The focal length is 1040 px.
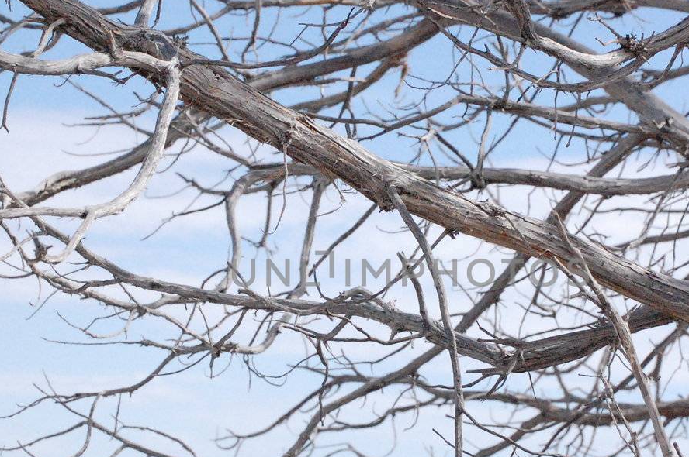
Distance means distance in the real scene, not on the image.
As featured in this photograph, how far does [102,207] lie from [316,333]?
1593mm

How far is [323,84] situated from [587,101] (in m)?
1.90

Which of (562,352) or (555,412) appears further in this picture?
(555,412)

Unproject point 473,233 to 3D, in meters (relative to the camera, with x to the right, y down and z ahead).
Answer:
(0.44, 0.02, 3.49)

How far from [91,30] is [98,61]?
346mm

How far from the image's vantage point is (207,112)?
340 cm

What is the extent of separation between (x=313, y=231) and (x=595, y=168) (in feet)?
4.59

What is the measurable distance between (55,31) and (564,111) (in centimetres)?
204

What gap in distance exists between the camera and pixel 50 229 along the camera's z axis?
3372 millimetres

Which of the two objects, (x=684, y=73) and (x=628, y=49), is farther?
(x=684, y=73)

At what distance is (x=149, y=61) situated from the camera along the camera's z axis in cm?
307

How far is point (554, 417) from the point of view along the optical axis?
17.1 feet

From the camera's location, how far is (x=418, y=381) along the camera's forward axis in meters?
4.46

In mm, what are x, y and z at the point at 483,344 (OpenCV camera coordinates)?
(532, 443, 3924)

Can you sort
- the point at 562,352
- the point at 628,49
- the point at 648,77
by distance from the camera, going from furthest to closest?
the point at 648,77 → the point at 562,352 → the point at 628,49

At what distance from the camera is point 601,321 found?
387cm

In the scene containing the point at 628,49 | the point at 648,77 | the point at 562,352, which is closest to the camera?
the point at 628,49

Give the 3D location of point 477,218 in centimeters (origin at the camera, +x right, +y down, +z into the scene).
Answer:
(44, -3, 343)

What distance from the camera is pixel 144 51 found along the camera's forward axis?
10.7ft

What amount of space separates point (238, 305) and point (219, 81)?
92 centimetres

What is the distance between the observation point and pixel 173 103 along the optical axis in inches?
114

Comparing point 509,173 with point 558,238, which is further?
point 509,173

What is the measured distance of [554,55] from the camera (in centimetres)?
296
